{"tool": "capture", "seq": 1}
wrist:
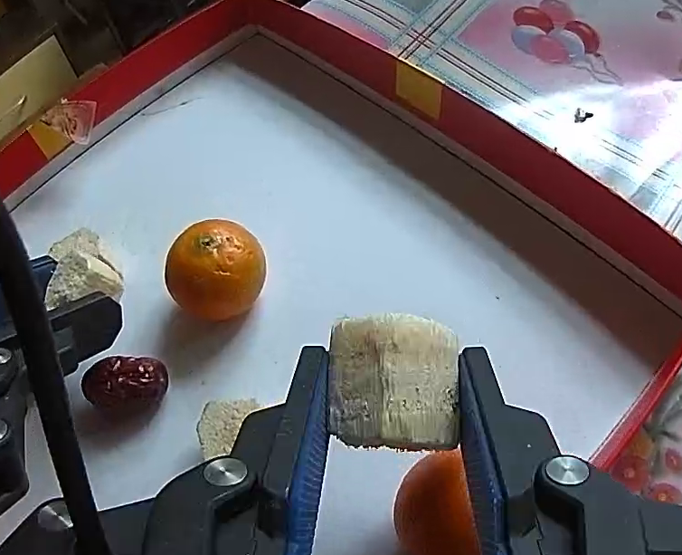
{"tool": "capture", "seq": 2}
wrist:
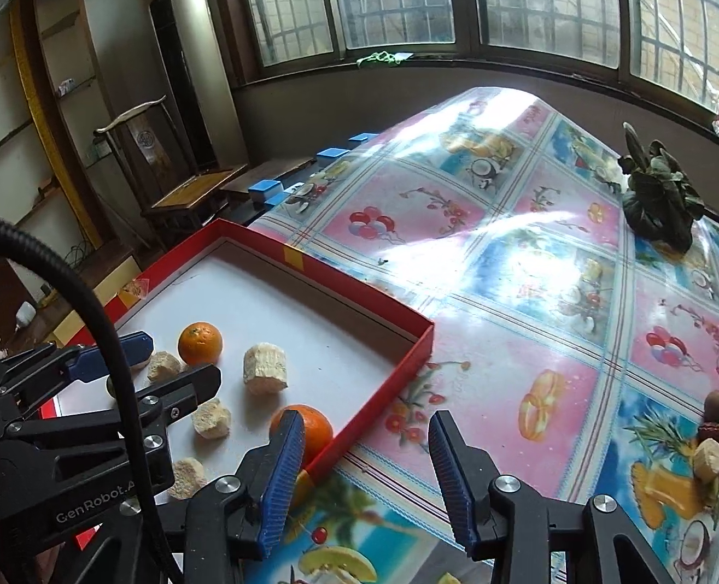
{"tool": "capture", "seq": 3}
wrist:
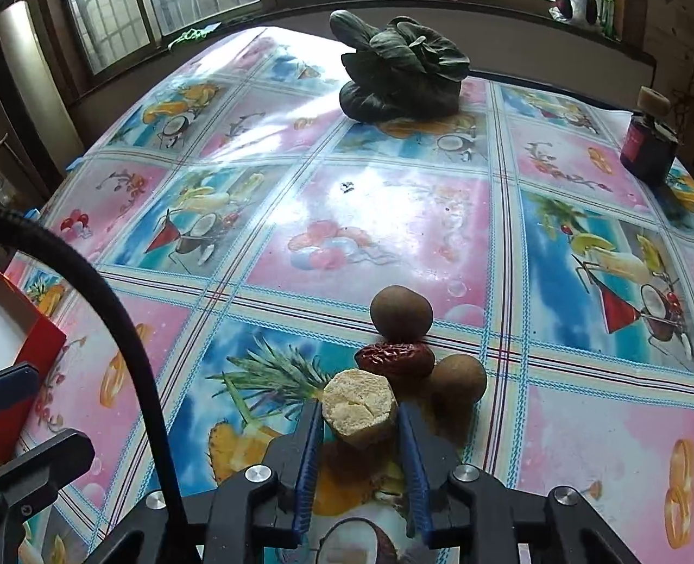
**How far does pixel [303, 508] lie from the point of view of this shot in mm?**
Its depth is about 66 mm.

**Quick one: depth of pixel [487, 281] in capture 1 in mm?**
182 mm or so.

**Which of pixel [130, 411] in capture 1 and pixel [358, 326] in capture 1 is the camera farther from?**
Looks like pixel [130, 411] in capture 1.

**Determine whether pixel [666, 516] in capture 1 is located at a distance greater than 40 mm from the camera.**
yes

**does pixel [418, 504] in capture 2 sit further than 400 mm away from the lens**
no

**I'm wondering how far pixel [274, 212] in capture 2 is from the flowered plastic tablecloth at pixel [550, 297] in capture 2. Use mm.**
They're about 292 mm apart.

